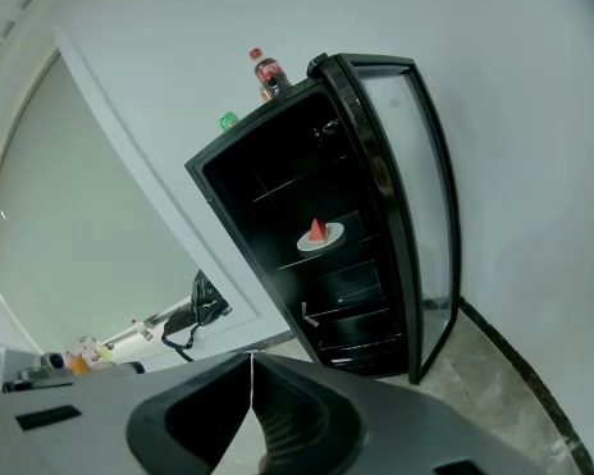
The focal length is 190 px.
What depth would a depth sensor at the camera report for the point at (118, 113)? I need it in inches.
Around 23.4 inches.

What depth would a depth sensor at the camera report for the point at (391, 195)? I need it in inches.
Around 14.7 inches.

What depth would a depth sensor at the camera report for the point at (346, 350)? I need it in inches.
Around 31.7 inches.

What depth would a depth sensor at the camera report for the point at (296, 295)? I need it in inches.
Around 26.4 inches.

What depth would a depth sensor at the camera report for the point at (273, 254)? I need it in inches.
Around 24.1 inches.

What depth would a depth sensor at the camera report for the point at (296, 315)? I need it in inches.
Around 24.5 inches.

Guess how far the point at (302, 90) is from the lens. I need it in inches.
Around 13.5 inches.

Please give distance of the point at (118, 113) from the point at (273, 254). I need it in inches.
Around 38.6 inches.

